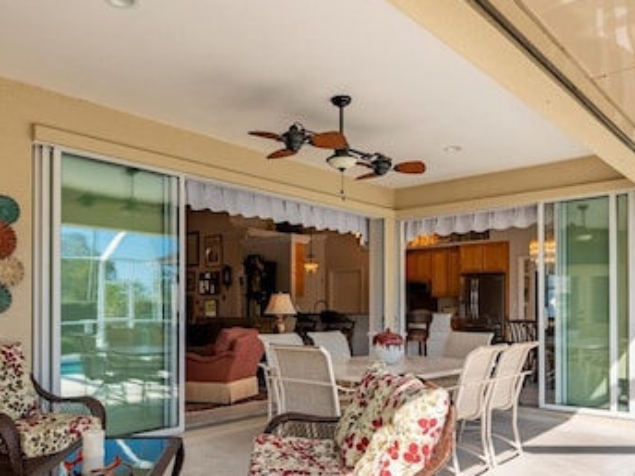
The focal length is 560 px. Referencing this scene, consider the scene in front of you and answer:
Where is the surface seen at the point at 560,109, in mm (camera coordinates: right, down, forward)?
(1304, -677, 3236)

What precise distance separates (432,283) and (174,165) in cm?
687

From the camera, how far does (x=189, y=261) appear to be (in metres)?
10.7

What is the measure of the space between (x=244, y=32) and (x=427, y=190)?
14.0ft

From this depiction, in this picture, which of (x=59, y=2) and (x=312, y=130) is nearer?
(x=59, y=2)

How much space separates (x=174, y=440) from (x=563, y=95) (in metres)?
2.68

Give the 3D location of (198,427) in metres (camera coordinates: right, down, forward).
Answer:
(-1.10, 1.74, 4.89)

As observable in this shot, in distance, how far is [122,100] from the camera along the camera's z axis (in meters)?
4.18

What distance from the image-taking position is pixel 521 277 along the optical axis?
9.57 meters

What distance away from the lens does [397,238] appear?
7.25 metres

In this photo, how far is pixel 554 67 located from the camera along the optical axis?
2.77 m

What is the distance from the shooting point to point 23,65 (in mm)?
3565

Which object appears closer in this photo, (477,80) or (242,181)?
(477,80)

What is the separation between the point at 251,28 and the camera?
3.13 metres

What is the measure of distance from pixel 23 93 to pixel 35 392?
6.71 feet

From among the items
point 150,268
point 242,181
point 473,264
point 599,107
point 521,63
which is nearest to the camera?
point 521,63

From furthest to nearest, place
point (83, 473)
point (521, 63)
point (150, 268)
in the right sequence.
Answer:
1. point (150, 268)
2. point (521, 63)
3. point (83, 473)

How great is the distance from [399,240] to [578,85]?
4278 millimetres

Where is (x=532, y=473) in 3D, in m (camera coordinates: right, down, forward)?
(1.44, 1.59, 3.72)

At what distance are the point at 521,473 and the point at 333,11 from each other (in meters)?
3.10

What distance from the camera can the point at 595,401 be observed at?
18.1 feet

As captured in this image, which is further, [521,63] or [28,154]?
[28,154]

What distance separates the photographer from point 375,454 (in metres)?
1.98
